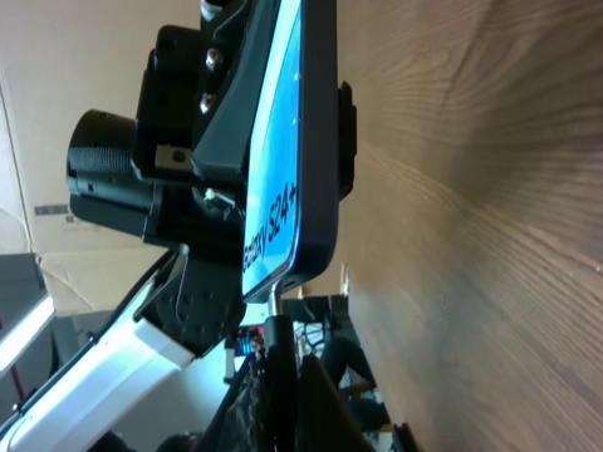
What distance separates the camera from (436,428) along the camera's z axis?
1.457ft

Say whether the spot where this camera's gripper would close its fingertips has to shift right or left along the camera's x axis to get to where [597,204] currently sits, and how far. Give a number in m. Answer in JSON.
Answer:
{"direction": "right", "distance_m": 0.154}

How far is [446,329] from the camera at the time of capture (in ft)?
1.313

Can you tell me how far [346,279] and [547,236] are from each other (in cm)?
65.7

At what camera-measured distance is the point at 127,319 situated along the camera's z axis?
0.291 meters

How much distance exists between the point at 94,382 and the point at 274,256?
0.906 feet

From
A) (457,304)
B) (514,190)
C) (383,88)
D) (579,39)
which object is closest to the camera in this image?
(579,39)

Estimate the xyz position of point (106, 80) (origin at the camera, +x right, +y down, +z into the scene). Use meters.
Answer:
(-0.379, -0.282, 0.780)

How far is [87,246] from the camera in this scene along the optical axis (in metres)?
0.864

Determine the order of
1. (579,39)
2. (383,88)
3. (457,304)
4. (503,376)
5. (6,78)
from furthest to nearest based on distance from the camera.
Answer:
(6,78), (383,88), (457,304), (503,376), (579,39)

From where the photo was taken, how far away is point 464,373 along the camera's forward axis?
1.215ft

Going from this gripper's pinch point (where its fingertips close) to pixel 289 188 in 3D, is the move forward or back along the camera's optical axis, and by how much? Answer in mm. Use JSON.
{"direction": "back", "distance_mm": 18}

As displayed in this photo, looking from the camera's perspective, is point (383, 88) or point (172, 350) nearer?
point (172, 350)

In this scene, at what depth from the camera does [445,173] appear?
0.380m

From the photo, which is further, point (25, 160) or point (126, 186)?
point (25, 160)

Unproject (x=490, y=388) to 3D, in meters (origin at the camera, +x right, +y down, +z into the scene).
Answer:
(0.152, 0.131, 0.328)

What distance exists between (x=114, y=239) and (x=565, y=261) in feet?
2.739

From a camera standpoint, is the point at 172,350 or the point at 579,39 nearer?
the point at 579,39

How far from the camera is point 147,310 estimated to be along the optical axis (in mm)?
278

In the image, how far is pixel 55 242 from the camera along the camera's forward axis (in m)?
0.852

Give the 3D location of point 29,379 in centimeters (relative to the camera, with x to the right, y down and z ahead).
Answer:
(-240.7, 136.3, 354.2)

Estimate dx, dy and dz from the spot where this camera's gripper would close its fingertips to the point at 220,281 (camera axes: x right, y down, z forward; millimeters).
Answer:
(-51, 2, 168)

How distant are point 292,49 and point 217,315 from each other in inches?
8.50

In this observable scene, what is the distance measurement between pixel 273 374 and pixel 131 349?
240mm

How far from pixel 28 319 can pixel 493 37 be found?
3704 millimetres

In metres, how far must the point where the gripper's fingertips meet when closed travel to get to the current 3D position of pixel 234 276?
0.173

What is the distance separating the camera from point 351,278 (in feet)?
2.778
